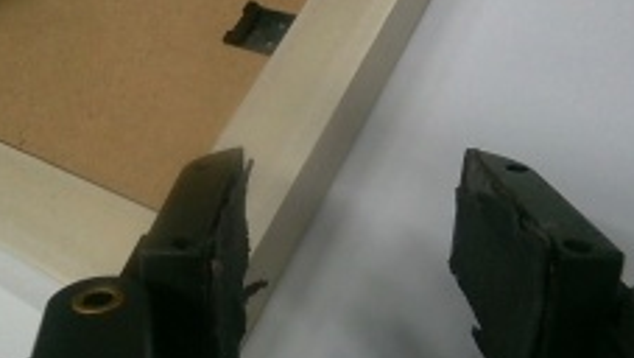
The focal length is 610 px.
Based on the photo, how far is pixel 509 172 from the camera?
95 mm

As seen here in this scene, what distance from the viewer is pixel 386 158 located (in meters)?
0.149

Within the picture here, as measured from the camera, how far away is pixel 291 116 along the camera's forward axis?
0.419 feet

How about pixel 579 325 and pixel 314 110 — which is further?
pixel 314 110

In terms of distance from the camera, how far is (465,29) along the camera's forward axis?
164 mm

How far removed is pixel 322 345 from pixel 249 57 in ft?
0.246

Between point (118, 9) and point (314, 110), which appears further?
point (118, 9)

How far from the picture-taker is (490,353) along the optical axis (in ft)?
0.294

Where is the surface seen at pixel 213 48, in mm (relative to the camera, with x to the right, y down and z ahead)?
(-28, -35, 162)

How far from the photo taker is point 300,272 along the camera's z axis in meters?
0.139

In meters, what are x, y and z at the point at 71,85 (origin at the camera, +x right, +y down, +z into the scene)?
(-0.069, -0.026, 0.166)

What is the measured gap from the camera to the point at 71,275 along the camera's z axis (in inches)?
4.64

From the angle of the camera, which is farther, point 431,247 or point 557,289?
point 431,247

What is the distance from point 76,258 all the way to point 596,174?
0.370ft

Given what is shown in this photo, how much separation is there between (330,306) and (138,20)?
100 mm

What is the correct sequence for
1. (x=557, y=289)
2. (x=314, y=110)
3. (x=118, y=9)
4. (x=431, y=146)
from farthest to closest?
(x=118, y=9), (x=431, y=146), (x=314, y=110), (x=557, y=289)

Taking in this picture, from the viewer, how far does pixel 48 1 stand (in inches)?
7.24

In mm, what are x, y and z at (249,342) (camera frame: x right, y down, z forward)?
(-15, 36, 134)

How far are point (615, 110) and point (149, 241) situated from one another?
4.57 inches

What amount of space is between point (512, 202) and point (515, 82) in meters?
0.077

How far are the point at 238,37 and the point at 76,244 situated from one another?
69 mm

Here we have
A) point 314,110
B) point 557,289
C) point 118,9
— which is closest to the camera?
point 557,289

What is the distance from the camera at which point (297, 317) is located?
13.5 cm
